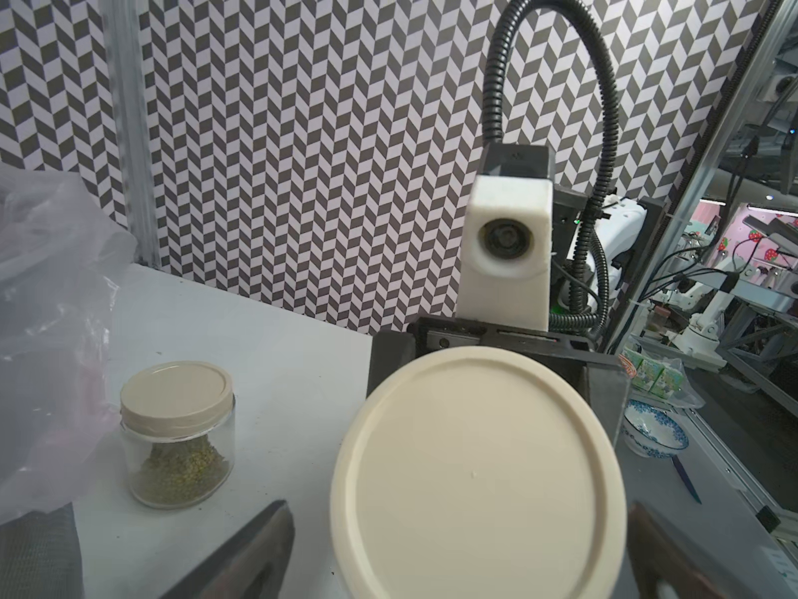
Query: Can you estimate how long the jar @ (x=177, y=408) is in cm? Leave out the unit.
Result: 12.8
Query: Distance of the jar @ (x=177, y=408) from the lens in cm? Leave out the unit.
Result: 27.8
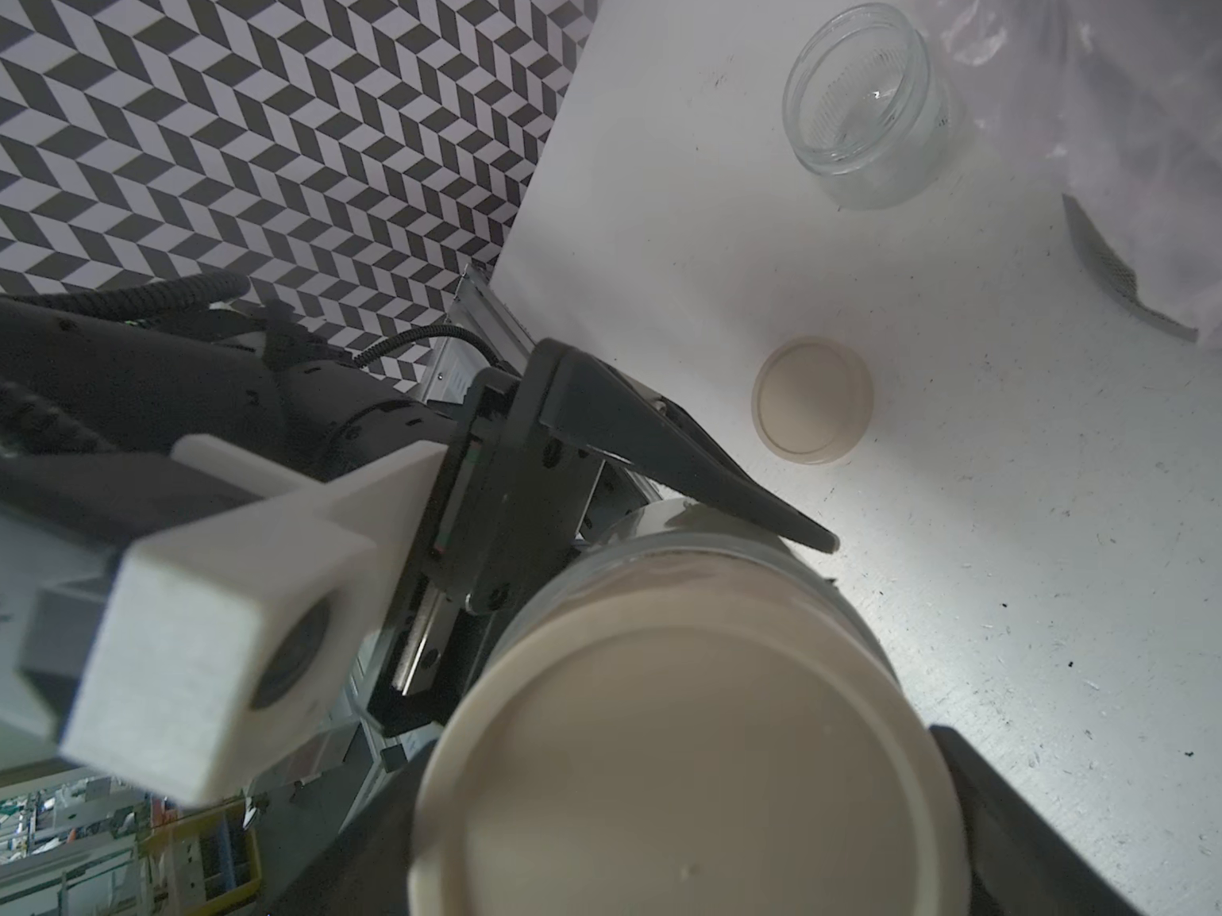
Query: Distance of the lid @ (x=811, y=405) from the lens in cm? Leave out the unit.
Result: 35.6
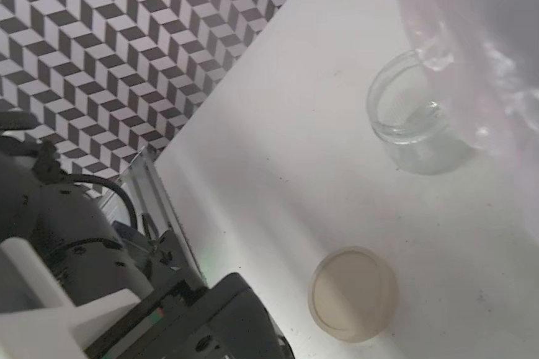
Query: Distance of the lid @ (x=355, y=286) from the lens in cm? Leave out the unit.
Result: 37.2
